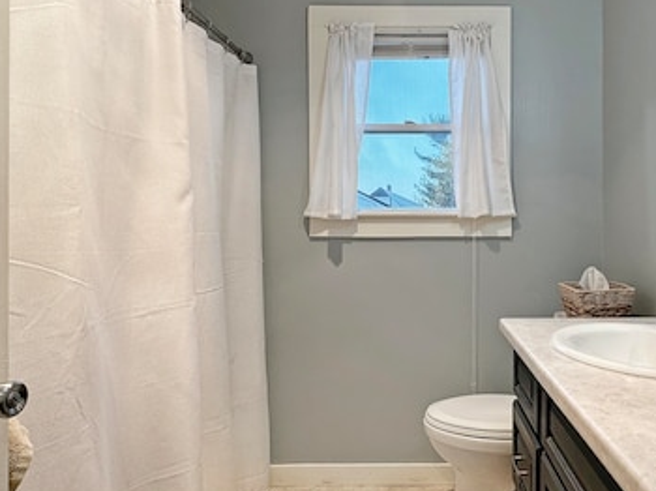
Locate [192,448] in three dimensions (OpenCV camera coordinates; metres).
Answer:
(-0.38, 0.61, 1.66)

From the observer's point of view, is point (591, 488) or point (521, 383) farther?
point (521, 383)

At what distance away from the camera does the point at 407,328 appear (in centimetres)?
233

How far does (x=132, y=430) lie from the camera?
158 cm

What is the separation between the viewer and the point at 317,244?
7.89 feet

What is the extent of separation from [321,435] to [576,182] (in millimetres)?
1632

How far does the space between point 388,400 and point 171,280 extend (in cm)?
118

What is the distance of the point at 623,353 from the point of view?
1.30 m

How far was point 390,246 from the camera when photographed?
2.34 m

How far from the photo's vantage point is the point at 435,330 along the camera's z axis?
7.57 ft

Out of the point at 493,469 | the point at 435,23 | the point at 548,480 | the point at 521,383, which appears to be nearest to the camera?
the point at 548,480

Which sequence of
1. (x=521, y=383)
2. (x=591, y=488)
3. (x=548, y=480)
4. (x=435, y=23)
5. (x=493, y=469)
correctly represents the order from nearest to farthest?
(x=591, y=488), (x=548, y=480), (x=521, y=383), (x=493, y=469), (x=435, y=23)

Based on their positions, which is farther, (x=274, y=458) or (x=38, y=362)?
(x=274, y=458)

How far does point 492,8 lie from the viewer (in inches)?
88.1

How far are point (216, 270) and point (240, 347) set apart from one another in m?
0.40

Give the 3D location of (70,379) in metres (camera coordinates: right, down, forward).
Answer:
(-0.56, 0.30, 1.32)

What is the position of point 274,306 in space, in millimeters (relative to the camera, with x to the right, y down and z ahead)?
(-215, 277, 2448)

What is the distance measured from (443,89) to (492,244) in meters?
0.75

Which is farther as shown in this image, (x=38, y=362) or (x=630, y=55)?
(x=630, y=55)

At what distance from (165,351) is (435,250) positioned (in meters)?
1.19

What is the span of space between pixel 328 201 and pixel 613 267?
50.0 inches

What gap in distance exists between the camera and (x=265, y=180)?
2451mm

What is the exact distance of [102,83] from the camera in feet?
4.85
